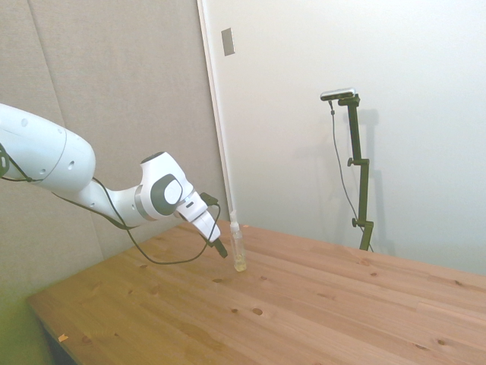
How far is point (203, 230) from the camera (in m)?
0.769
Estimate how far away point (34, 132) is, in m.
0.459
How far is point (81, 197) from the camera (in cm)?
61.1
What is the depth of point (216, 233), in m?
0.784
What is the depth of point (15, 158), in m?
0.444
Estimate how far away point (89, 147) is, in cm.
54.6
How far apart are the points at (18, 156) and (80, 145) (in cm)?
9.7
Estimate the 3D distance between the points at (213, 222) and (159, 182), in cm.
17.6
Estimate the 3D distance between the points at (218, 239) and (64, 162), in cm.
45.0
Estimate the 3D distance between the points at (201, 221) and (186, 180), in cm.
11.9
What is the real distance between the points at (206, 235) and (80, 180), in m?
0.338
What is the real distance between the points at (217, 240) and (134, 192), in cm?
26.4
